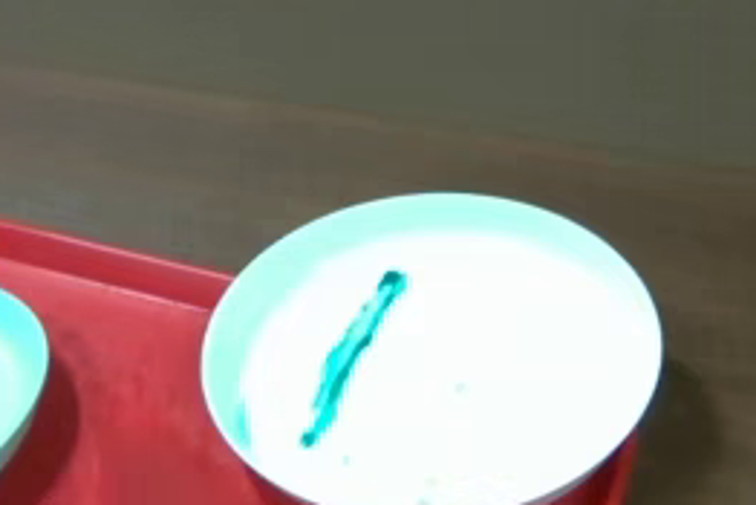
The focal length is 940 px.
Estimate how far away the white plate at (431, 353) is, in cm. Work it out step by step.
Real size: about 18.0 cm
Opposite edges: (203, 363), (662, 363)
Size in pixels = 662 - 203 = 459 px
Distance = focal length * real size / size in pixels = 940 * 18.0 / 459 = 36.9 cm
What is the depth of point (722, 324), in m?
0.45
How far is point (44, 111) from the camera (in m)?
0.69
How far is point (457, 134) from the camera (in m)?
0.66
